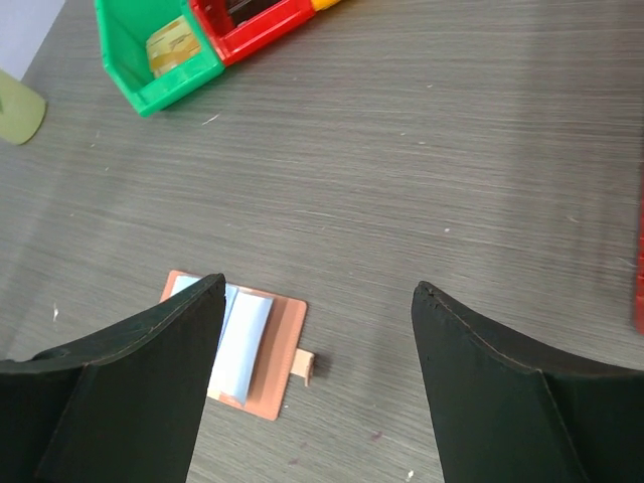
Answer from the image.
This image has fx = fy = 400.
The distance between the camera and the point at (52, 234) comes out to 50.3 cm.
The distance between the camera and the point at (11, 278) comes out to 50.2 cm.
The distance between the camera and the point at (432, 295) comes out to 12.5 cm.
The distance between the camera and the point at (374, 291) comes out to 34.1 cm.
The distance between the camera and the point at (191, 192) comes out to 44.7 cm.
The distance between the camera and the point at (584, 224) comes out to 30.4 cm.
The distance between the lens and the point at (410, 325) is 32.2 cm.
